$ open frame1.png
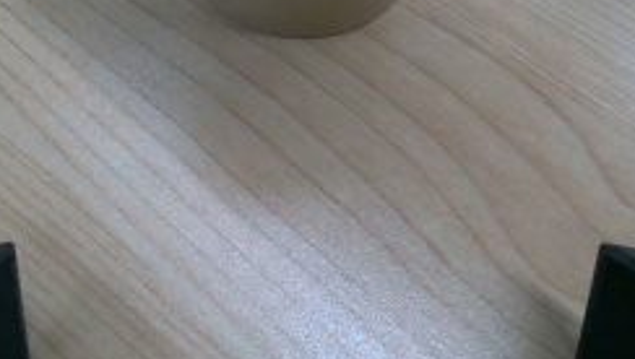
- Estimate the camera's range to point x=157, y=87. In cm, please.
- 12.1cm.
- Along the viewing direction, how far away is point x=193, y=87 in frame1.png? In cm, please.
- 12.2cm.
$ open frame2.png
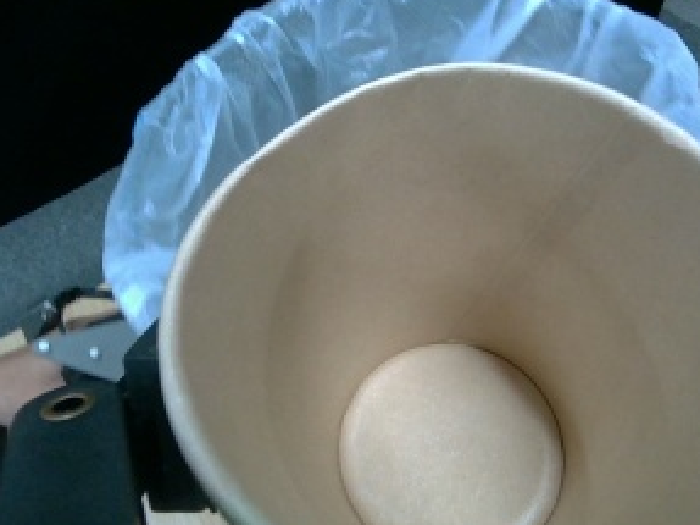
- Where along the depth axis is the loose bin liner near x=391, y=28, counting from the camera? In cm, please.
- 28.8cm.
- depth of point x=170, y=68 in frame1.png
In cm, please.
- 12.4cm.
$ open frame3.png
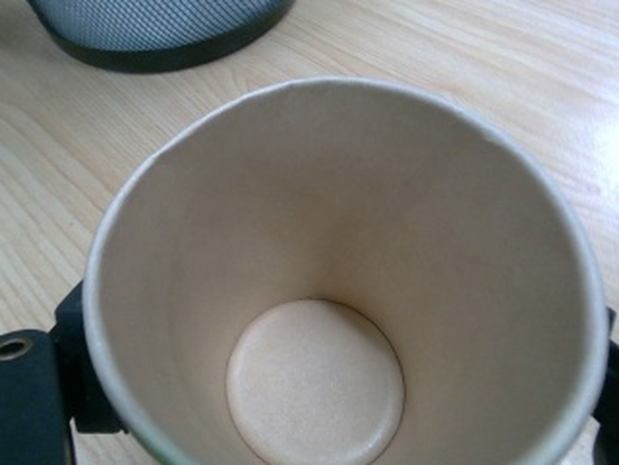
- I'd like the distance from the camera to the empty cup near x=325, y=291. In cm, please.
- 15.9cm.
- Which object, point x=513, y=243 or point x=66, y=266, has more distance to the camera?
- Point x=66, y=266.
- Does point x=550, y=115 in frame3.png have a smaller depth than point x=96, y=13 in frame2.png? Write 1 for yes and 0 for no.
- 1
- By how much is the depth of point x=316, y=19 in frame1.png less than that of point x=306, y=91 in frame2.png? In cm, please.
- 16.1cm.
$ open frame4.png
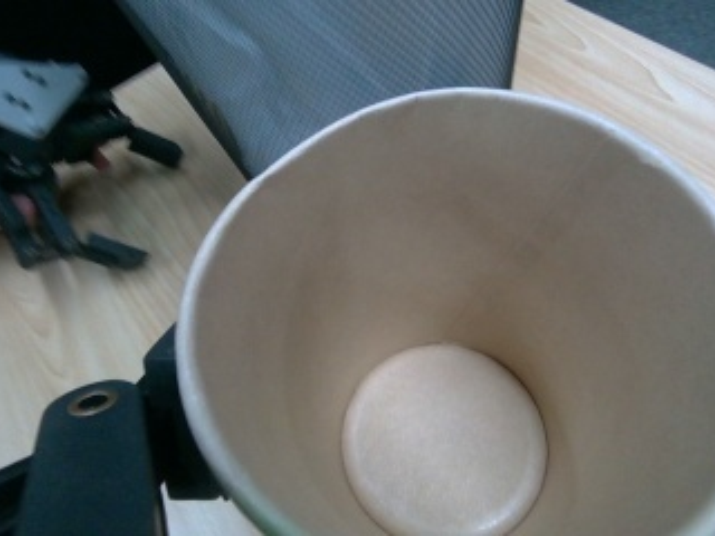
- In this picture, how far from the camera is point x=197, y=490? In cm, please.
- 7.6cm.
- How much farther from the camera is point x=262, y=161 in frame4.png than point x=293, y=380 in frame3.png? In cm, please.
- 13.8cm.
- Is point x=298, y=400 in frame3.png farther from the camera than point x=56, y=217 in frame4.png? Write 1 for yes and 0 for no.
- 0
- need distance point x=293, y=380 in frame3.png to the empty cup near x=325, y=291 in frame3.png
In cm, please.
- 3.5cm.
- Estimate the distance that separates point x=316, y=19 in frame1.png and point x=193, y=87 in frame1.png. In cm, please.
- 3.0cm.
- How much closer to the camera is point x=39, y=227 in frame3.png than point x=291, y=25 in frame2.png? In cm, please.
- 8.4cm.
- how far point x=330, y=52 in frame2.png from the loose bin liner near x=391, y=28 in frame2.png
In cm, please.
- 3.6cm.
